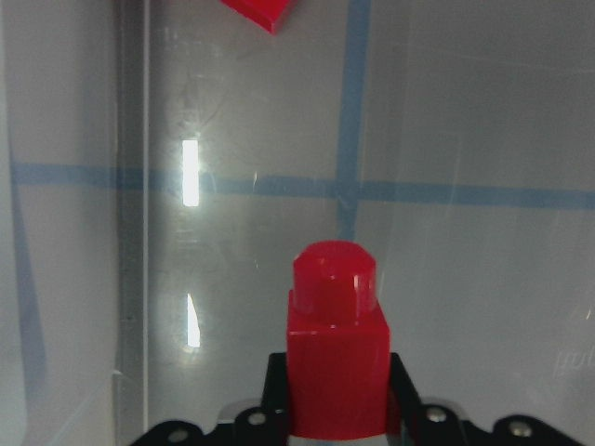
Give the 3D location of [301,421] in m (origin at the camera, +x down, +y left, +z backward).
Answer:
(0.060, -0.001, -0.132)

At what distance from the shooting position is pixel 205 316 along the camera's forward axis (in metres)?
0.222

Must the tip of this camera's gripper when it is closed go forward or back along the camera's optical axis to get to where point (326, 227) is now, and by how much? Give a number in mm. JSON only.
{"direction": "forward", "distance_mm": 54}

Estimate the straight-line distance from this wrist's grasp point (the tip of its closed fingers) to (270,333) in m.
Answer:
0.072

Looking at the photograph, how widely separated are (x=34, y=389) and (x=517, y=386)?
24.0 cm

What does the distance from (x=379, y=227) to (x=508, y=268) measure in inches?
2.90

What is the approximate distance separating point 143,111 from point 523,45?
0.176m

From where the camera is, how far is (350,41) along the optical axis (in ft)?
0.632

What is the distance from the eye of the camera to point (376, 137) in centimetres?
20.4

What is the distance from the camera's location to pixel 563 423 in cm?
25.5

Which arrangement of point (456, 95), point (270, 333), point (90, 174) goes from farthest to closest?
point (270, 333), point (456, 95), point (90, 174)

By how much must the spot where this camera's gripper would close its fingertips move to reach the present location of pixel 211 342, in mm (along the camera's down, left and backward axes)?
(4, 59, -65)

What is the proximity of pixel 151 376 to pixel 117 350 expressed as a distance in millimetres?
22

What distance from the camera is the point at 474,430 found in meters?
0.112

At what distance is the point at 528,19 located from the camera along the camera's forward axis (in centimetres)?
19.5

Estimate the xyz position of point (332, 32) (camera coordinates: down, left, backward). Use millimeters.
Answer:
(-85, -14, -191)

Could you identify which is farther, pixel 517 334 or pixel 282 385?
pixel 517 334

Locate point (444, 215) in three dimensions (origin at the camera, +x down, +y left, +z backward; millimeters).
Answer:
(-5, -73, -216)

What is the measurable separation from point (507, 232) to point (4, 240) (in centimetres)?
21.7

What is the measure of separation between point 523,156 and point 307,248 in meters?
0.136

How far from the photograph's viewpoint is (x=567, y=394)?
0.819 ft

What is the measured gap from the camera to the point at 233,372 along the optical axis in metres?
0.231

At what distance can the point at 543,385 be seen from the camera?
0.810ft

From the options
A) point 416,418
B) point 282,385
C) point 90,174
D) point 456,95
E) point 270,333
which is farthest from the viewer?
point 270,333

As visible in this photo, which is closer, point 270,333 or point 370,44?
point 370,44

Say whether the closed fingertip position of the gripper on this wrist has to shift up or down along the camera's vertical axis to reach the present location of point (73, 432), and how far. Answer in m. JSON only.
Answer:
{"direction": "down", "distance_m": 0.035}

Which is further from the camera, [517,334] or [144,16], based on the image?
[517,334]
